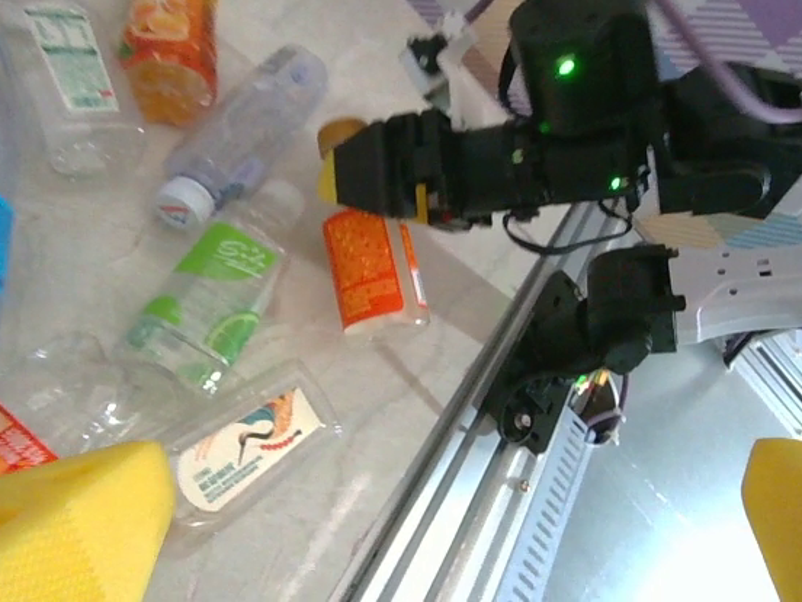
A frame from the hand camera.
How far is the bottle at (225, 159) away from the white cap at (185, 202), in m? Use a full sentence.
The direct distance between the bottle at (225, 159) and the white cap at (185, 202) works out to 0.045 m.
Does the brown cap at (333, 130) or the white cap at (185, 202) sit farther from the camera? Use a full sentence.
Of the brown cap at (333, 130) and the white cap at (185, 202), the camera is farther from the brown cap.
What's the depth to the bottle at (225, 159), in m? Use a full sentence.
From where the picture was taken, the bottle at (225, 159) is about 0.374 m away.
